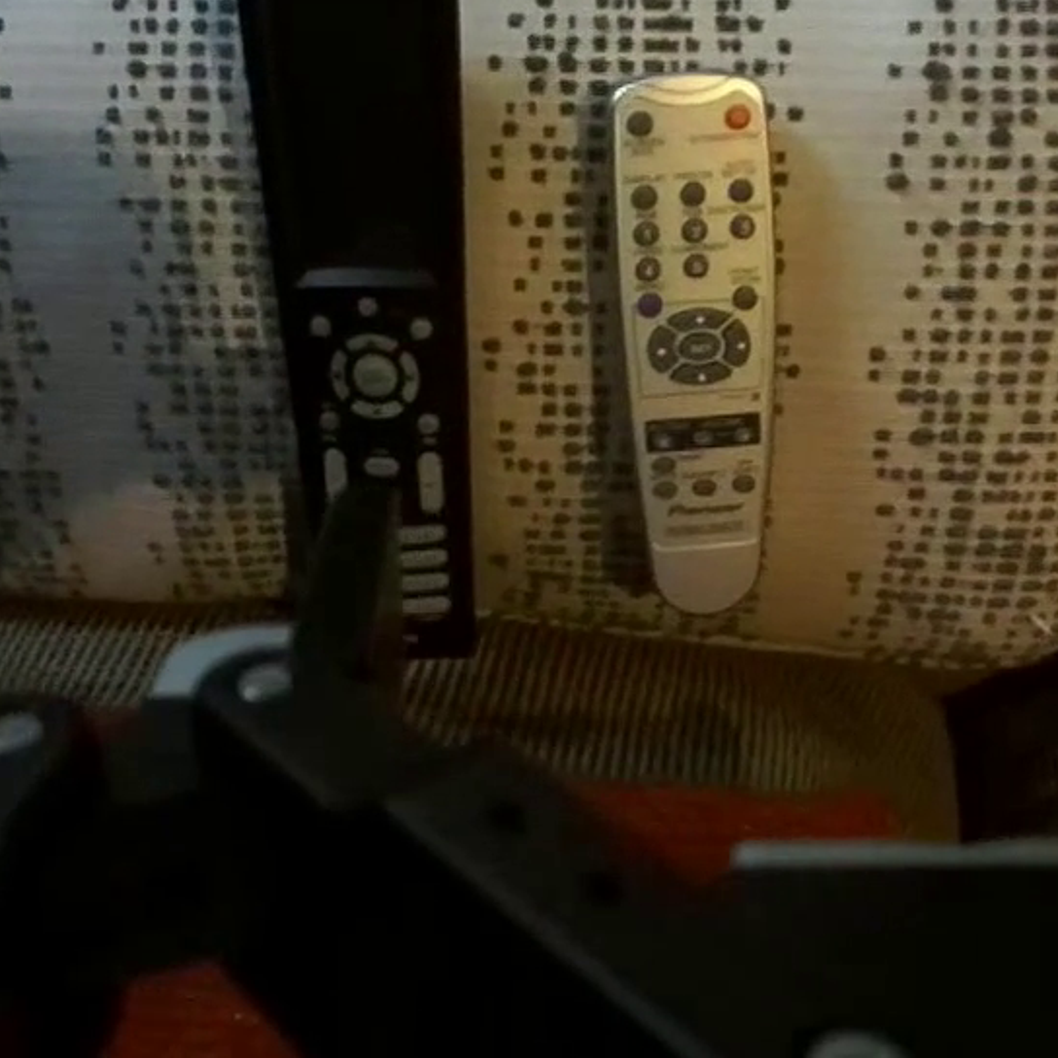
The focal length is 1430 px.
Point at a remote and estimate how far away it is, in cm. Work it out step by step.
Position in the image: (689, 117)
Edge pixels: (687, 74), (710, 611)
Size in the image = √((710 − 687)² + (611 − 74)²) = 537 px
Actual size ≈ 16.4 cm
Depth = focal length × actual size ÷ size in the image = 1430 × 16.4 ÷ 537 = 43.7 cm
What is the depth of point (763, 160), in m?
0.409
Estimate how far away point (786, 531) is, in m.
0.463
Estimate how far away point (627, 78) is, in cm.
42.4
